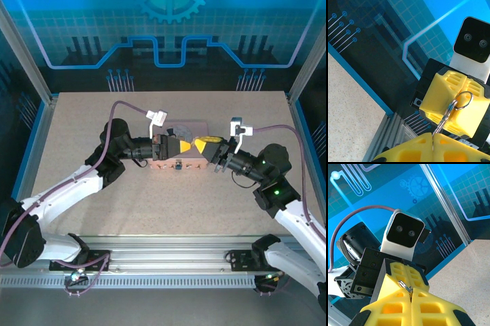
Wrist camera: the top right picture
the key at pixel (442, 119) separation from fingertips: 1.5 cm
